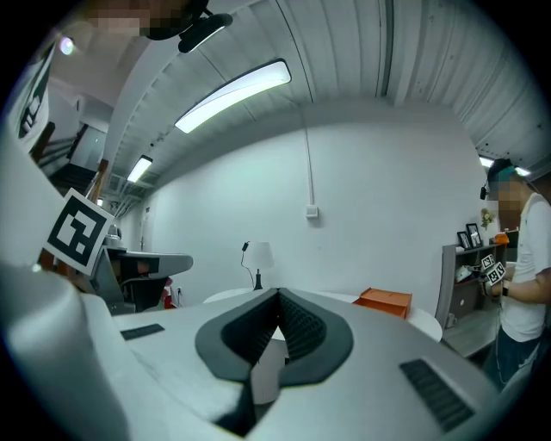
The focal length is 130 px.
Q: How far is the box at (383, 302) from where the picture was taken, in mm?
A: about 444 millimeters
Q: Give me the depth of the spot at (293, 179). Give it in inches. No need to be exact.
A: about 42 inches
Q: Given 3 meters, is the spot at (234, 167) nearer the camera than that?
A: yep
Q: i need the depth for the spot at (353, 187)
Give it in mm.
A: about 871 millimeters
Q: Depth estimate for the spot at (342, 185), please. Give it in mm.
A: about 904 millimeters
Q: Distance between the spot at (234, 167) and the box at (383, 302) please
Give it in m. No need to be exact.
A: about 1.65 meters
